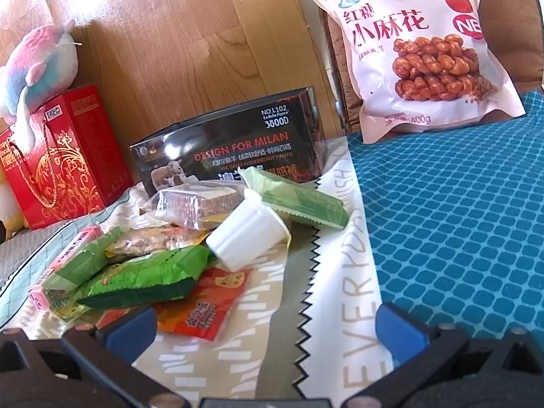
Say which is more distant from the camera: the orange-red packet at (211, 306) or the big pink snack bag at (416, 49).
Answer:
big pink snack bag
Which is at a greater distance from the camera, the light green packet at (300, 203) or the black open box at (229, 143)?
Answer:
black open box
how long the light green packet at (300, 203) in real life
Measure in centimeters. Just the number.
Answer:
7.4
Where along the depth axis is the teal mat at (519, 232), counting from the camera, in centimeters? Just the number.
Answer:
15.3
